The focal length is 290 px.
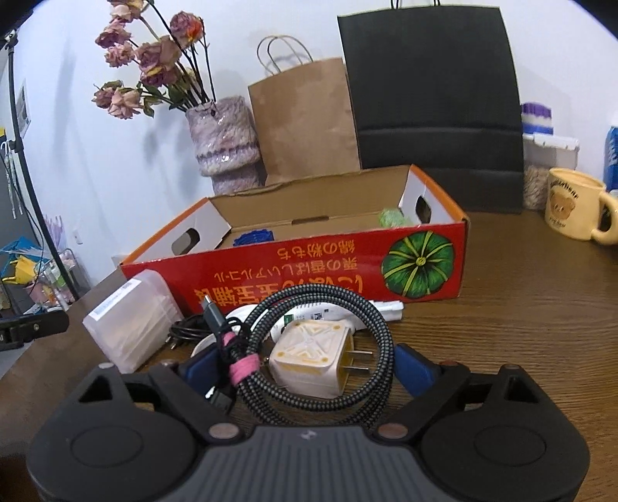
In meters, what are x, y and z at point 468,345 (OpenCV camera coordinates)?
(0.113, 0.048, 0.179)

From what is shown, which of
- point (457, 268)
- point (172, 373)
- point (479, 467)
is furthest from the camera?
point (457, 268)

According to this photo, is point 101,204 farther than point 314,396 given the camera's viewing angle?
Yes

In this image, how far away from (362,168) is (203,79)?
0.454 m

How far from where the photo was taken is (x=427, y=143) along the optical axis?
35.9cm

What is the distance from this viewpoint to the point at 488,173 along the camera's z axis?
1.113 feet

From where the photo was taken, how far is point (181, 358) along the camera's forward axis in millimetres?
224

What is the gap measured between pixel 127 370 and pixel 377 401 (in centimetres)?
21.0

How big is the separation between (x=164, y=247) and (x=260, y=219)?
0.574 ft

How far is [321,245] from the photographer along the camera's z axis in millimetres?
212

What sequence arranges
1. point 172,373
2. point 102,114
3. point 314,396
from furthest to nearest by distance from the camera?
1. point 102,114
2. point 314,396
3. point 172,373

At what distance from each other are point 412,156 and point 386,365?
0.354 m

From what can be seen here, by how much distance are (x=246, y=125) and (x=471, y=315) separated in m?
0.512

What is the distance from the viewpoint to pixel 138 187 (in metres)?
0.804

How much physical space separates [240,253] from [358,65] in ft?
1.109

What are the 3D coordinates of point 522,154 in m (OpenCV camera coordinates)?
(0.304, -0.178, 0.298)

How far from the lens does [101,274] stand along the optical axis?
1287 mm

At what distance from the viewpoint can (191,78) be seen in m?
0.434

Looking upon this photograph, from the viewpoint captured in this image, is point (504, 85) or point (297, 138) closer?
point (504, 85)

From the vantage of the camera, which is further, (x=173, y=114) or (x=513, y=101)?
(x=173, y=114)

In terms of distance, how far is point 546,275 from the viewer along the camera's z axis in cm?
21.7

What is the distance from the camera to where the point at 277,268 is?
0.229 metres

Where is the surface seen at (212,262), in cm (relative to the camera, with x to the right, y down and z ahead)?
(-8.3, -1.4, 23.3)
